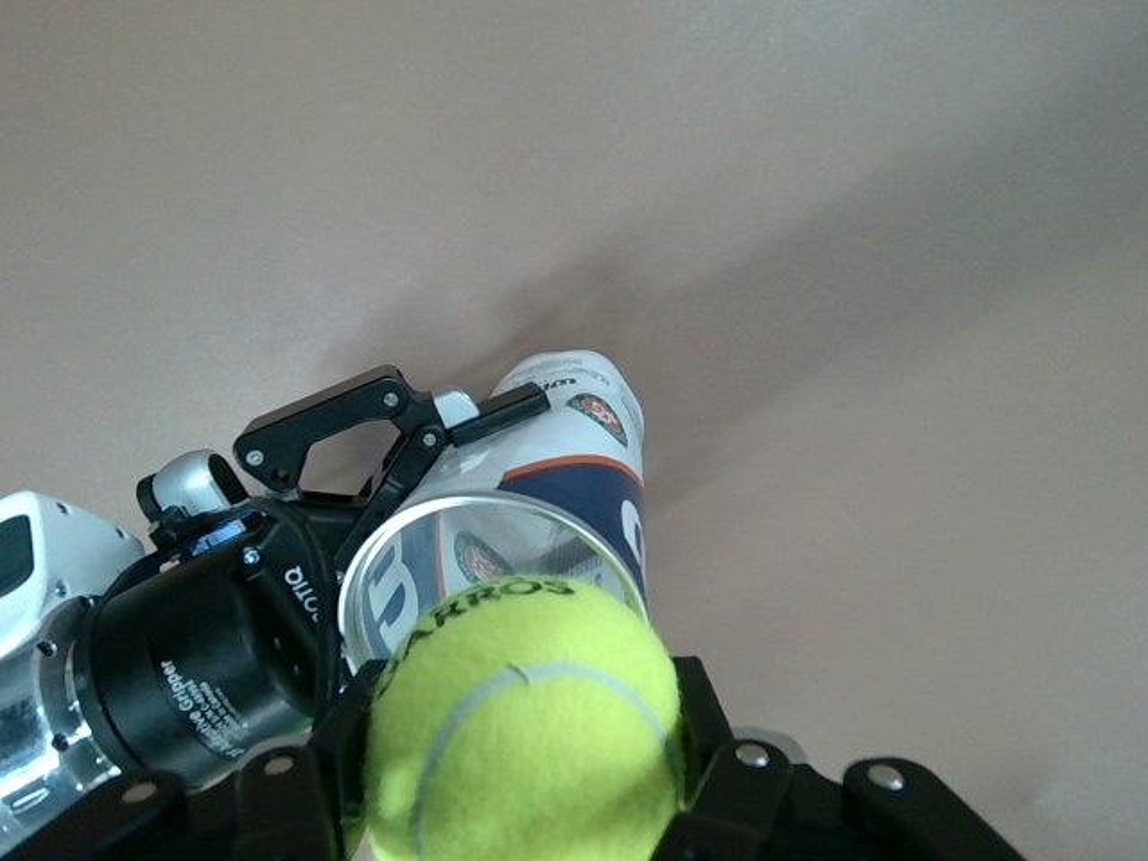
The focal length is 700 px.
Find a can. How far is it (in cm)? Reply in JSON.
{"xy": [540, 497], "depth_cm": 19.5}
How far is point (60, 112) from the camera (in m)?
0.358
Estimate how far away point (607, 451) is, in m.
0.239
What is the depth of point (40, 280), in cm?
39.0
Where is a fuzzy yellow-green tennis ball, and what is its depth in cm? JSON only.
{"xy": [524, 736], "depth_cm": 11.7}
